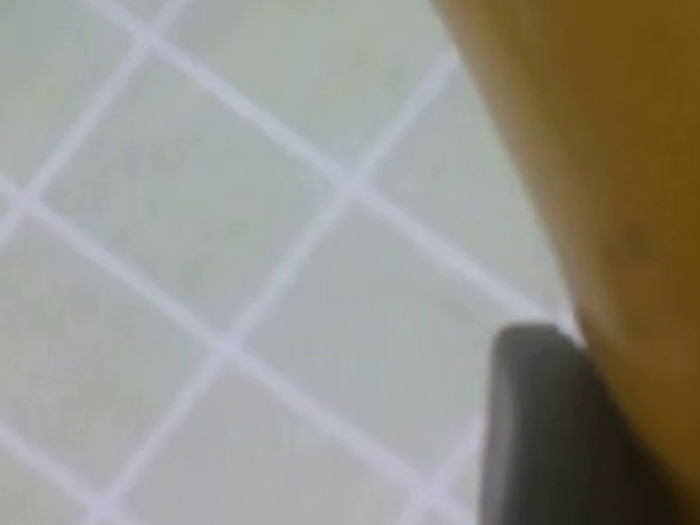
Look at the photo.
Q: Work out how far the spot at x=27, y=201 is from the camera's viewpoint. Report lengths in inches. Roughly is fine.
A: About 11 in.
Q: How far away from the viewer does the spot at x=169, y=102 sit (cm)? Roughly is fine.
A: About 28 cm.
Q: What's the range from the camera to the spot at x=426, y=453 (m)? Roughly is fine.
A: About 0.30 m.
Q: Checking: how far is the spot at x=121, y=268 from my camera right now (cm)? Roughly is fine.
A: About 29 cm.
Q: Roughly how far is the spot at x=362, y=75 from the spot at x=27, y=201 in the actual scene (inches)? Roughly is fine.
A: About 3 in.
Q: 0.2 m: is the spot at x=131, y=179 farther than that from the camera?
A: Yep.
